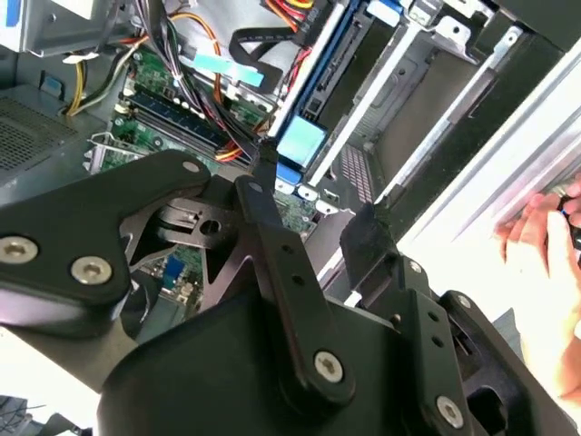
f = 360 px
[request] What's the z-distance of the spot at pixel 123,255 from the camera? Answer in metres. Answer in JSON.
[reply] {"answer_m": 0.069}
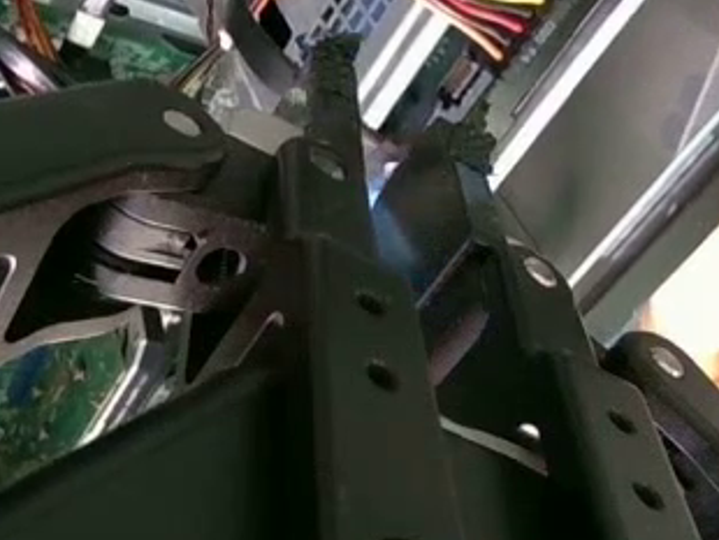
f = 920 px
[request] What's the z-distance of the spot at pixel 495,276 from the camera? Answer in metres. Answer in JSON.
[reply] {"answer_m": 0.124}
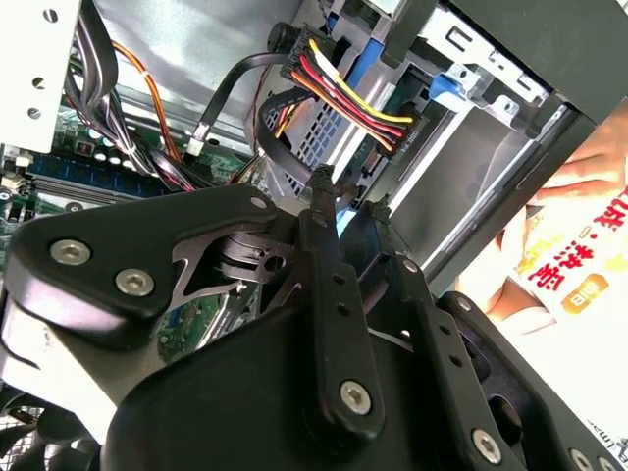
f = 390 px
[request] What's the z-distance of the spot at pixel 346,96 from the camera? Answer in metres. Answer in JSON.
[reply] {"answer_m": 0.163}
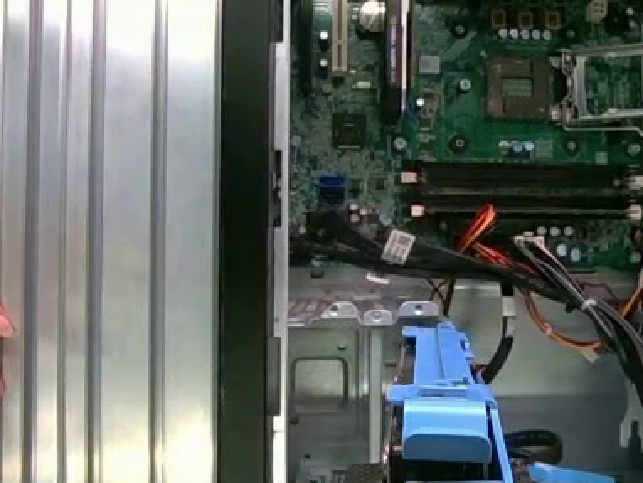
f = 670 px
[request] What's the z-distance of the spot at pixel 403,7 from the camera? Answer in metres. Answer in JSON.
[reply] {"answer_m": 0.357}
